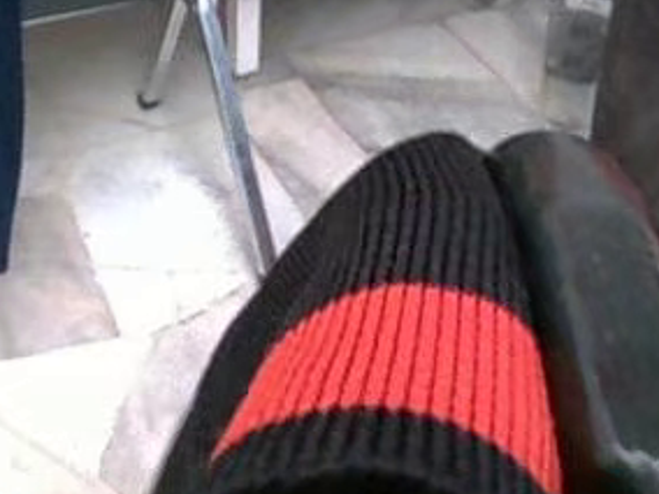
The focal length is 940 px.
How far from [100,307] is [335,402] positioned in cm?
103.2

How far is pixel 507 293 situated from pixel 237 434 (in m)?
0.024

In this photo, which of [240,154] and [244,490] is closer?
[244,490]

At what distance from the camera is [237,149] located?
1042 millimetres

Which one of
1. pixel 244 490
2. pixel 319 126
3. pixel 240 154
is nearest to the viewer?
pixel 244 490

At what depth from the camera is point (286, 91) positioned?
1.375 metres

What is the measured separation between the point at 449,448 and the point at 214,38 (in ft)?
3.164

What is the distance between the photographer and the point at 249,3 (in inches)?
51.39

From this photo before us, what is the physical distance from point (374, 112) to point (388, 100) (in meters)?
0.035

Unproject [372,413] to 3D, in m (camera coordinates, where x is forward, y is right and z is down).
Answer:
(0.074, 0.003, 0.013)

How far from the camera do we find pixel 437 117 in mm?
1351

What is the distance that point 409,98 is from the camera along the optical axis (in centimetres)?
137.8

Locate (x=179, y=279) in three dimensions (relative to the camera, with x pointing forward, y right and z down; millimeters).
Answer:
(1108, -174, 38)

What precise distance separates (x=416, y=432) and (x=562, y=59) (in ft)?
4.678

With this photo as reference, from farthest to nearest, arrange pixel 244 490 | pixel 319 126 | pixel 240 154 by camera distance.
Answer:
pixel 319 126 > pixel 240 154 > pixel 244 490

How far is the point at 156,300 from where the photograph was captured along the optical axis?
1086mm

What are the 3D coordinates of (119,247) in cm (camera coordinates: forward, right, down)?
(114.1, -25.1, 0.0)

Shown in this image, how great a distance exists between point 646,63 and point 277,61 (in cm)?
59.8

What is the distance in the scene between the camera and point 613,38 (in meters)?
1.043

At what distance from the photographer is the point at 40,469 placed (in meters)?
0.927

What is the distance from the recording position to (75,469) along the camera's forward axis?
36.58 inches

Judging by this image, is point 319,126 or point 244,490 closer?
point 244,490
